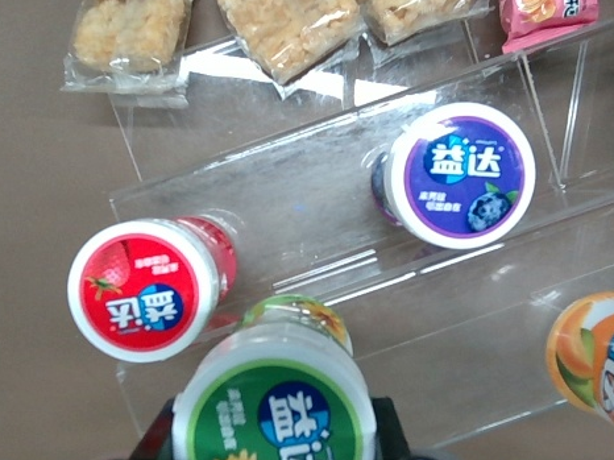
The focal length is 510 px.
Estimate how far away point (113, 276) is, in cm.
19.0
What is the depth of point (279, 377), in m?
0.127
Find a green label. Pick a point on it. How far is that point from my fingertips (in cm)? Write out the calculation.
Where the fingertips would meet: at (283, 418), depth: about 15.5 cm
Green label: at (276, 443), depth: about 12.8 cm
Ahead = object depth - fingertip depth = 12.8 - 15.5 = -2.7 cm
Right of the fingertips: about 0.0 cm
Down from the fingertips: about -0.3 cm
Distance = sqrt(ahead^2 + right^2 + down^2) = sqrt((-2.7)^2 + 0.0^2 + (-0.3)^2) = 2.7 cm
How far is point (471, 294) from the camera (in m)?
0.223
